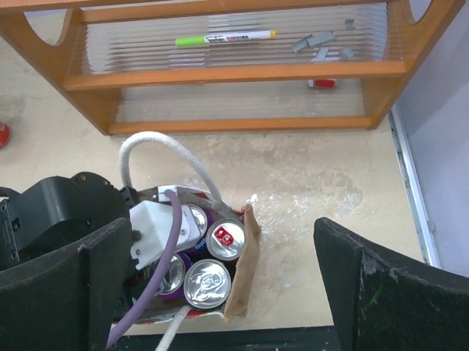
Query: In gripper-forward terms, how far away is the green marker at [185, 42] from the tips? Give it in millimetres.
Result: Roughly 353 millimetres
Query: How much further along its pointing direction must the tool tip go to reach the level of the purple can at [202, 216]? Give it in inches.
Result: Roughly 5.7 inches
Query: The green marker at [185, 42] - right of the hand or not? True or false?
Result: False
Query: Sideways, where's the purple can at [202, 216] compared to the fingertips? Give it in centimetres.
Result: 2.7 centimetres to the left
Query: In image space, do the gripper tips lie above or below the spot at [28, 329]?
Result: Above
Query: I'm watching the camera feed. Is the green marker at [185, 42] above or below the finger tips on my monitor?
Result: Above
